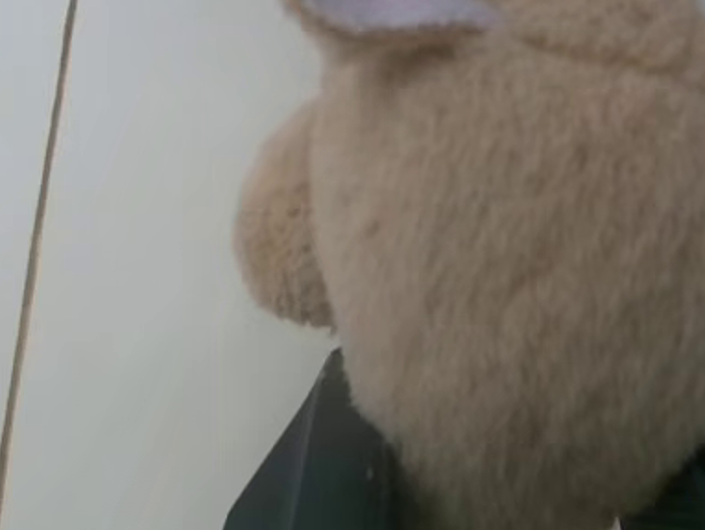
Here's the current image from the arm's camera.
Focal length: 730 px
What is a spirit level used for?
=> It is used to check whether a surface is perfectly horizontal or vertical.
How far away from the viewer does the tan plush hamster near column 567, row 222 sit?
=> About 2.3 inches.
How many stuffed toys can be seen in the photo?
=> There is one stuffed toy.
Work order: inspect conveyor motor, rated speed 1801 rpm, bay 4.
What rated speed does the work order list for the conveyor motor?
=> 1801 rpm
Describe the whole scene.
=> A fuzzy tan plush toy fills the right side of the view, with a bit of pale lavender fabric showing at the top. Behind it is a smooth whitish surface with a thin brown line running along the left. Dark gripper parts show at the bottom edge.
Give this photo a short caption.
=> Close-up of a fuzzy tan plush toy
